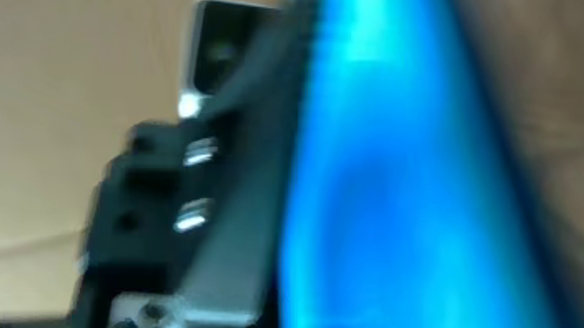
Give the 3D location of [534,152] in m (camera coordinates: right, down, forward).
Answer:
(0.148, -0.007, 0.327)

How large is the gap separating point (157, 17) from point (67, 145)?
211mm

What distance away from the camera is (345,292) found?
4.21 inches

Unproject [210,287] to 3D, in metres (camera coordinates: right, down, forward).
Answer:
(-0.017, 0.026, 0.116)

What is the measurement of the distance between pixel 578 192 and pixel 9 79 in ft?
2.197

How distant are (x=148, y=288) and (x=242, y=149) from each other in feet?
0.173

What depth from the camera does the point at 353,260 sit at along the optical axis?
0.347 ft

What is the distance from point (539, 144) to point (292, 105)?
254 millimetres

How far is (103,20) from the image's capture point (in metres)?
0.720

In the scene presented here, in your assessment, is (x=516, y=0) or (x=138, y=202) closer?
(x=138, y=202)

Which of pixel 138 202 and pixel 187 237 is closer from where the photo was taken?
pixel 187 237

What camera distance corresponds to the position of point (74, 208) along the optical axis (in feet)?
2.370

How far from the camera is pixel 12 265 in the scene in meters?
0.708

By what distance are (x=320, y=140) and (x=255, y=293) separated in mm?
36

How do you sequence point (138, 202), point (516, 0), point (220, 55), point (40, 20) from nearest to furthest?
point (138, 202)
point (220, 55)
point (516, 0)
point (40, 20)

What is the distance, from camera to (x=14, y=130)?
700 millimetres

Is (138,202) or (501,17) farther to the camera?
(501,17)

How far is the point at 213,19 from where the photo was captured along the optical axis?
0.664ft

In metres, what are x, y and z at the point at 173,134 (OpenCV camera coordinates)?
(-0.036, -0.009, 0.164)

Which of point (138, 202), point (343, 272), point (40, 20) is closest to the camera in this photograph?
point (343, 272)

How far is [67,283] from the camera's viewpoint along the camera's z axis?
0.726 meters

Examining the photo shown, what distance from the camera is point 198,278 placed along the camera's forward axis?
11.7 centimetres

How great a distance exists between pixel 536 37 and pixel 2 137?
64.8 centimetres
